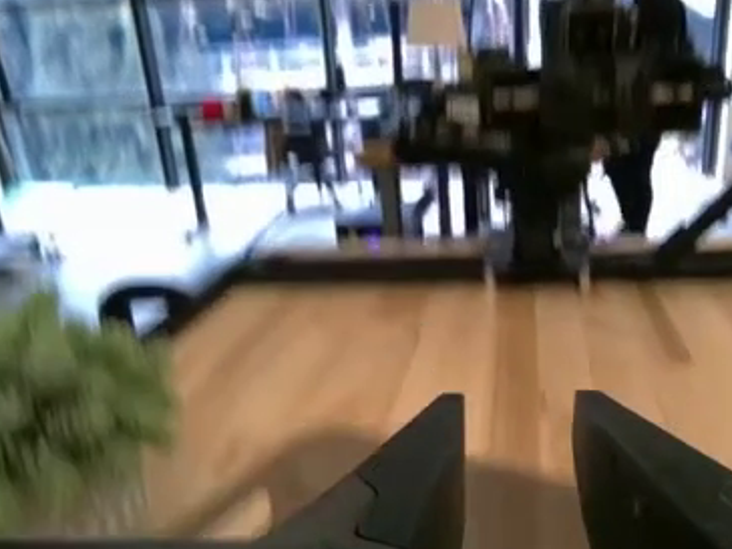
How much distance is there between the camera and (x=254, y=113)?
464.0cm

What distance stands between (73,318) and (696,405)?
408mm

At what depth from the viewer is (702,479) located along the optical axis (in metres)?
0.07

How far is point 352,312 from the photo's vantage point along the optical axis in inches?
27.96

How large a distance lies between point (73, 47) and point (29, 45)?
0.31 m

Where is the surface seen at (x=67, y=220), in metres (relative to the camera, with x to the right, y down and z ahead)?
(-2.113, -0.381, 5.065)

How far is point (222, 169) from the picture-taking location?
4789 millimetres

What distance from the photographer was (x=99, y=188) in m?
5.04

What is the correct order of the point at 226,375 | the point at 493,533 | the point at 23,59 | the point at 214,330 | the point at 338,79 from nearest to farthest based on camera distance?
1. the point at 493,533
2. the point at 226,375
3. the point at 214,330
4. the point at 338,79
5. the point at 23,59

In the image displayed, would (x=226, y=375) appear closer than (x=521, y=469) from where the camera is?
No

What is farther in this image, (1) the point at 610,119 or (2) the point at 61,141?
(2) the point at 61,141

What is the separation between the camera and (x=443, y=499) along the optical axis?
7.1 centimetres

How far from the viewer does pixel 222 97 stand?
15.292 ft

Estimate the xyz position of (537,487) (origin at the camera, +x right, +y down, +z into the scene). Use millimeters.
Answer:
(105, 130, 382)

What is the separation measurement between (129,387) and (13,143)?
5.31 meters

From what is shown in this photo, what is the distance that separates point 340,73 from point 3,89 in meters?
2.35

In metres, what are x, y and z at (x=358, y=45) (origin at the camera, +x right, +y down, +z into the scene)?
(-0.027, -1.476, 4.333)

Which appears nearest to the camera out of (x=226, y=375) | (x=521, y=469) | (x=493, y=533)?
(x=493, y=533)

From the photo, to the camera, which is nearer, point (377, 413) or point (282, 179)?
point (377, 413)

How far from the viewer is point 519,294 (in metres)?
0.71

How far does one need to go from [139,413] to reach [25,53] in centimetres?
525.5

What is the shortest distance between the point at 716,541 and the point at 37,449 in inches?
12.81

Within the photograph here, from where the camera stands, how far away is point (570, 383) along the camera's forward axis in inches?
19.83
